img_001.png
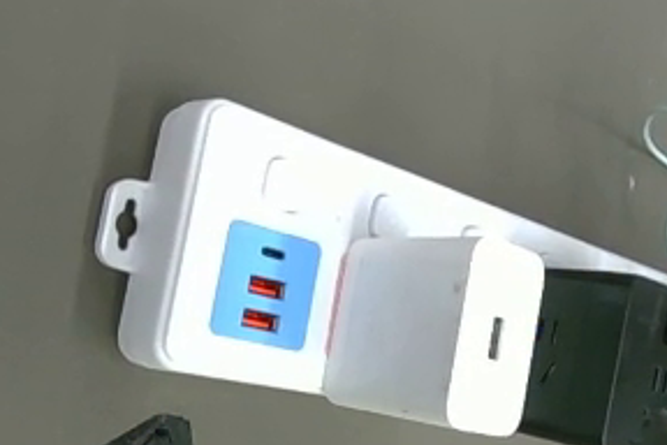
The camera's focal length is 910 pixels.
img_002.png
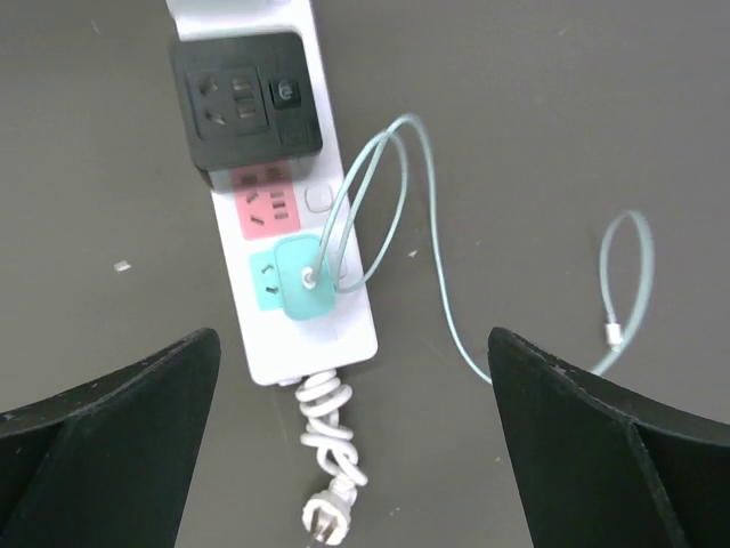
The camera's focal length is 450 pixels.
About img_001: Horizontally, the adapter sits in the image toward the right.
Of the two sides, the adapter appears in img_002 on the left.
